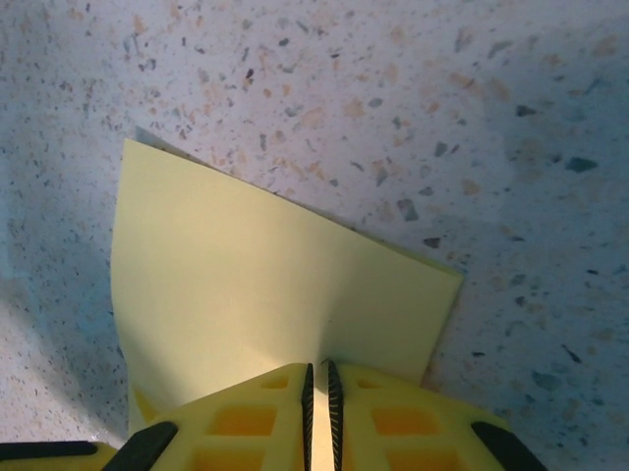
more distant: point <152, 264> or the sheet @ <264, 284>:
Point <152, 264>.
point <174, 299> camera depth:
11.7 cm.
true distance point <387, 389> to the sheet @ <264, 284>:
3.9 cm.
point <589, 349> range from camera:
6.5 cm.
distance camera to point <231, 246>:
9.9 cm.
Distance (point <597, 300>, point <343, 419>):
4.7 cm.
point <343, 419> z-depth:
6.6 cm.
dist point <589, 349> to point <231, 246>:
7.8 cm.
